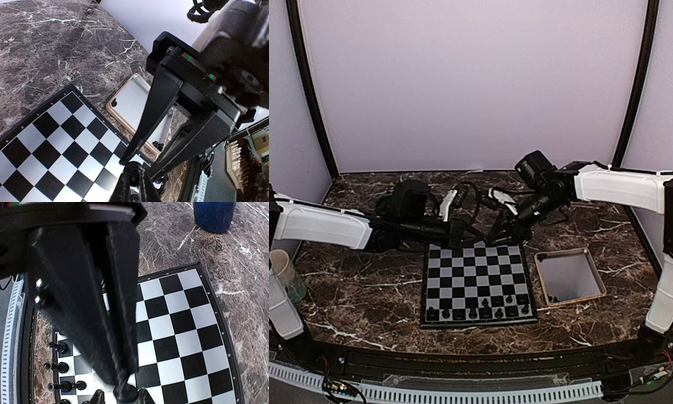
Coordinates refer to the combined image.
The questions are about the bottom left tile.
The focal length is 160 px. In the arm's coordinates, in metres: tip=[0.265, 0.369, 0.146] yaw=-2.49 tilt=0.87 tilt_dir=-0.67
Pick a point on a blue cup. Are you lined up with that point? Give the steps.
Blue cup: pixel (213, 214)
Spot straight below the gripper: (147, 385)
Offset right in the image ~ 0.156 m
Offset up in the image ~ 0.267 m
Image right, in the arm's axes = (cos(yaw), sin(yaw)) = (cos(-2.49), sin(-2.49)) = (-0.795, -0.606)
Image up, in the arm's axes = (-sin(yaw), cos(yaw)) = (0.606, -0.795)
Move = offset right * image right + offset up * image up = 0.156 * (-0.795, -0.606) + 0.267 * (0.606, -0.795) = (0.038, -0.307) m
Target = tip + move = (0.265, 0.369) + (0.038, -0.307) = (0.303, 0.062) m
Distance to move = sqrt(0.038**2 + (-0.307)**2) = 0.309 m
Lined up (within 0.02 m)? 0.309 >= 0.02, so no
